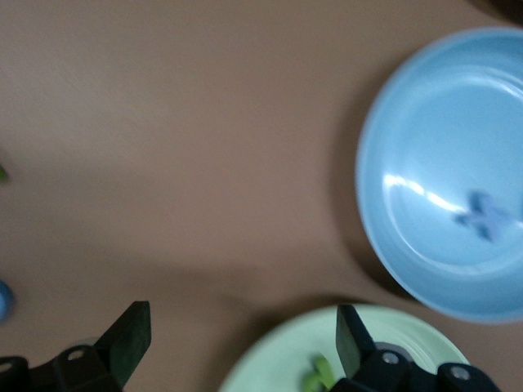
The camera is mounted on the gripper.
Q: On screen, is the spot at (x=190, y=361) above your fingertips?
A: No.
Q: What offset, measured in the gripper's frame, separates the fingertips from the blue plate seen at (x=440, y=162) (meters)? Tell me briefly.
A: 0.141 m to the right, 0.083 m up and 0.078 m forward, gripper frame.
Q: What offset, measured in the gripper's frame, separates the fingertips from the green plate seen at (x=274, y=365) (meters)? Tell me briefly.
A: 0.018 m to the right, 0.059 m down and 0.052 m forward, gripper frame.
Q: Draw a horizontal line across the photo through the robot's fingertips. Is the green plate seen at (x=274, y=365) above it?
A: No.
